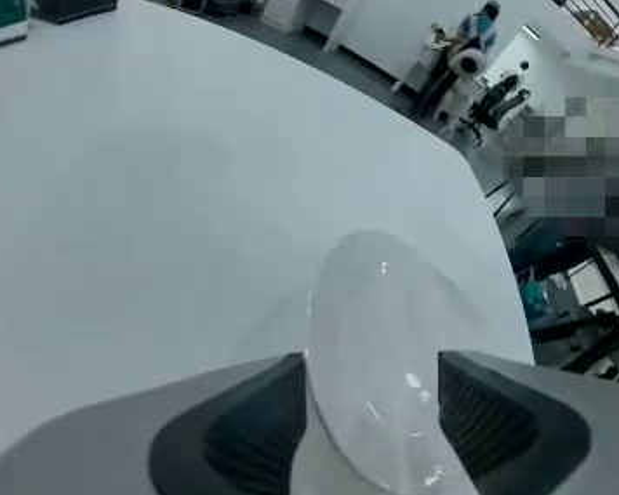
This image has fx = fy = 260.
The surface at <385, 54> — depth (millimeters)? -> 2935
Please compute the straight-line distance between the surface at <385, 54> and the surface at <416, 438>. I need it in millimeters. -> 4023
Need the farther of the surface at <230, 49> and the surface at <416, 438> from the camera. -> surface at <230, 49>
